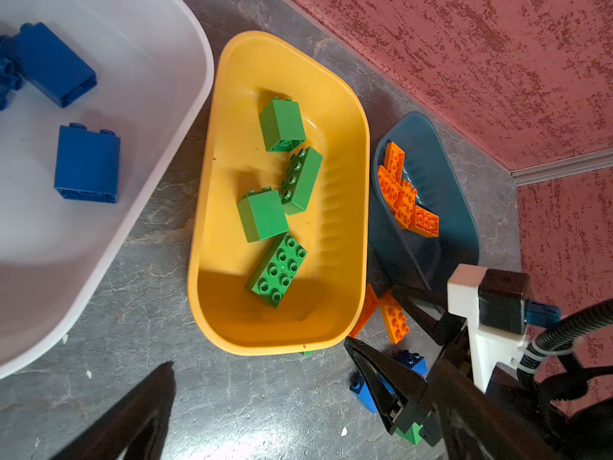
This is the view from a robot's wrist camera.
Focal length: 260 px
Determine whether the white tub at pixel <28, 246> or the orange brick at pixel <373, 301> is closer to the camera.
The white tub.
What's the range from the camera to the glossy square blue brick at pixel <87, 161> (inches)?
6.6 in.
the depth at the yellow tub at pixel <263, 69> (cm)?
24.7 cm.
